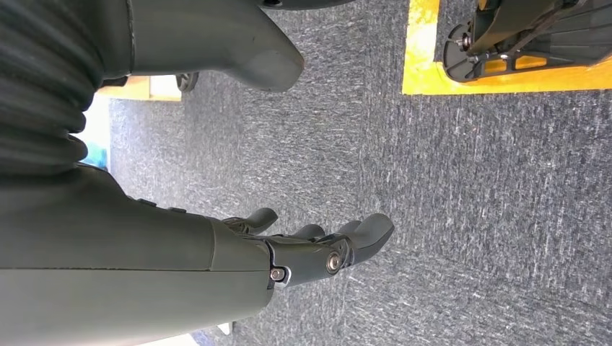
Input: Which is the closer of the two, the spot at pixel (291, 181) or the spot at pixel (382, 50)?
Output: The closer one is the spot at pixel (382, 50).
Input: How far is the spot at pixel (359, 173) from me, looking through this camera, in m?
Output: 0.735 metres.
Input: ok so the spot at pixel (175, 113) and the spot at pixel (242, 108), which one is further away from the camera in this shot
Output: Looks like the spot at pixel (175, 113).
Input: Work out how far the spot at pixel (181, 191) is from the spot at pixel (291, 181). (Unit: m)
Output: About 0.927 metres.
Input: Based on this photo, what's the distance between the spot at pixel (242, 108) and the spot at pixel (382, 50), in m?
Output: It comes to 0.591 metres.
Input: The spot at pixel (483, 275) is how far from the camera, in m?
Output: Around 0.544 metres.
